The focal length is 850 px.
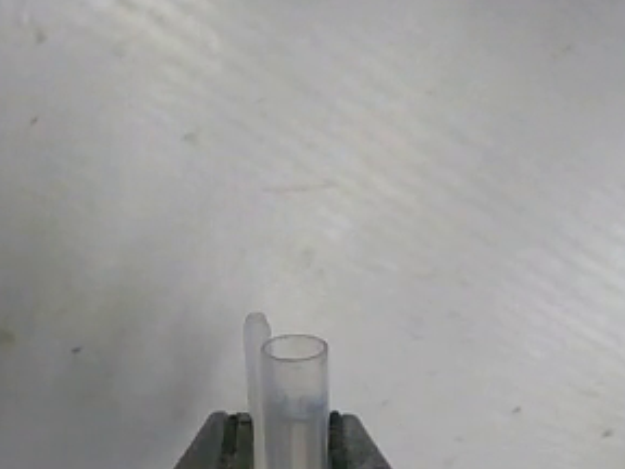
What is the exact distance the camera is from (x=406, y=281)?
0.634 feet

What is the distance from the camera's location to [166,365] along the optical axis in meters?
0.178

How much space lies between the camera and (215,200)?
0.176 metres

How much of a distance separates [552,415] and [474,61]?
0.089 metres

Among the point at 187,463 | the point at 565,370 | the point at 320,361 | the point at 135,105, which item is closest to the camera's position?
the point at 187,463

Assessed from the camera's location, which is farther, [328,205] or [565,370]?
[565,370]

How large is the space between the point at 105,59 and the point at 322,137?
0.153ft

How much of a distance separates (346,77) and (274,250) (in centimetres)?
3.9

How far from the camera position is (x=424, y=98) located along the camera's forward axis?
0.188 metres

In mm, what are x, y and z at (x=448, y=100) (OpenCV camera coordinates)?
(29, -29, 190)

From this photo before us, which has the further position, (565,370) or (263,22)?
(565,370)

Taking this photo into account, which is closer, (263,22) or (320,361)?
(320,361)

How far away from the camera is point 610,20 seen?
200 mm

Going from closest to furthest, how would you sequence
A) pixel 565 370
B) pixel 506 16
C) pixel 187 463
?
pixel 187 463 < pixel 506 16 < pixel 565 370

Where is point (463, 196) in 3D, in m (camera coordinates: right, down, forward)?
(0.034, -0.008, 0.195)

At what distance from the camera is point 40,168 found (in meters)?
0.164

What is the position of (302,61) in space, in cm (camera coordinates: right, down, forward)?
(-0.2, -3.5, 17.8)

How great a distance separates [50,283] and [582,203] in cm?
12.3

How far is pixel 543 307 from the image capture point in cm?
20.6

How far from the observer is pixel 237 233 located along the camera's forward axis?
0.179 metres

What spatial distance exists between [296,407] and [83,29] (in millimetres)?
81

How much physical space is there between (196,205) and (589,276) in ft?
0.323

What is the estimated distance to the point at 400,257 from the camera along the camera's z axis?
0.630 ft
